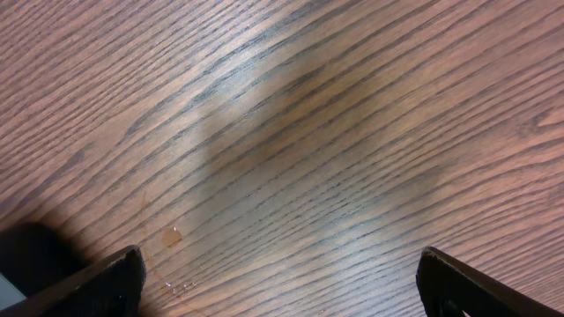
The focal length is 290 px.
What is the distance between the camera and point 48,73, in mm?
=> roughly 158 mm
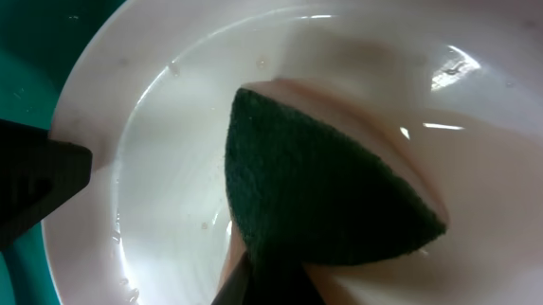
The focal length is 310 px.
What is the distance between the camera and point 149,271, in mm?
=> roughly 122 mm
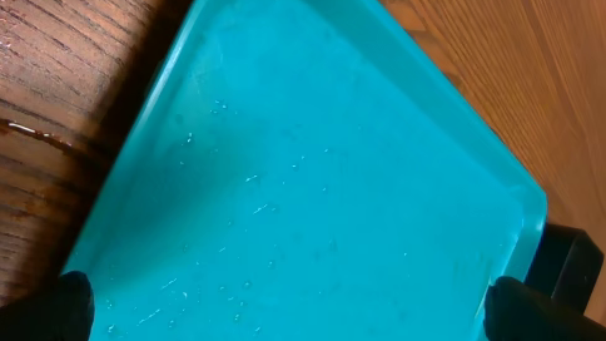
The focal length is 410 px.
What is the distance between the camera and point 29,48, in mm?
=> roughly 107 mm
